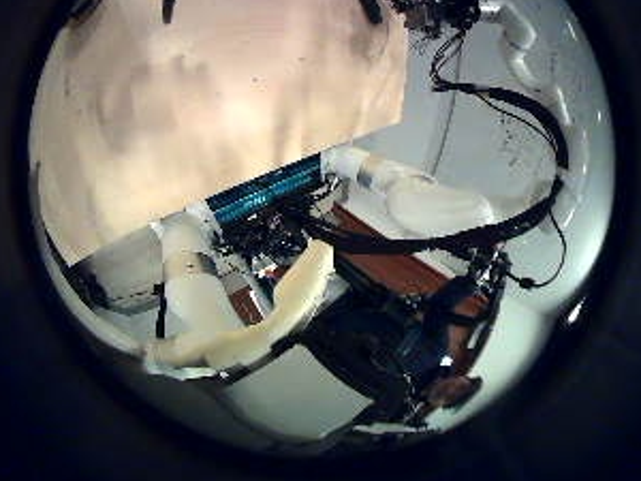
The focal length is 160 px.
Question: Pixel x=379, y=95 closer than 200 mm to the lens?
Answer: Nope.

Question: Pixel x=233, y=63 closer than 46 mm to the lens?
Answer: Nope.

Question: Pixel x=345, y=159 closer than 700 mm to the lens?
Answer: Yep.

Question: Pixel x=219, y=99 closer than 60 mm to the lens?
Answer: Nope.

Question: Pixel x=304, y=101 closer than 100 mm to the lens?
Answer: Nope.

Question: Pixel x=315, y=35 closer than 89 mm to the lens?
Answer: Nope.

